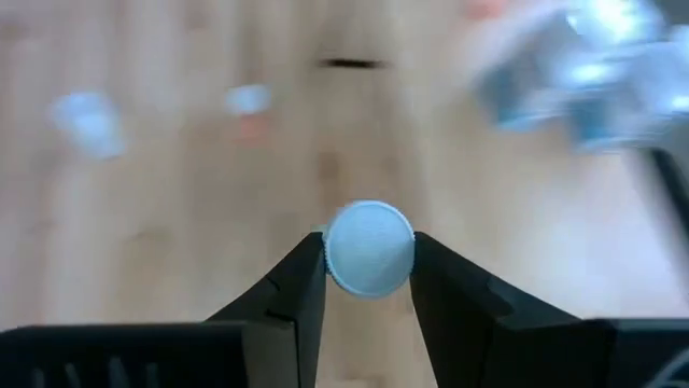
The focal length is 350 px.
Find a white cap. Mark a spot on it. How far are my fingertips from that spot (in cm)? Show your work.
Where the fingertips would meet: pixel (377, 252), depth ≈ 10.9 cm
White cap: pixel (369, 233), depth ≈ 9.7 cm
Ahead = object depth − fingertip depth = 9.7 − 10.9 = -1.2 cm
Right of the fingertips ≈ -0.3 cm
Down from the fingertips ≈ -0.7 cm
Total distance = √(ahead² + right² + down²) = √((-1.2)² + (-0.3)² + (-0.7)²) = 1.4 cm
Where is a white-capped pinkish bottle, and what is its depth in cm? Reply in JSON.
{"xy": [571, 65], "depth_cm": 18.9}
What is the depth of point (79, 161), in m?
0.31
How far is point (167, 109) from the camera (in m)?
0.35
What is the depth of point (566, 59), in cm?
18.8
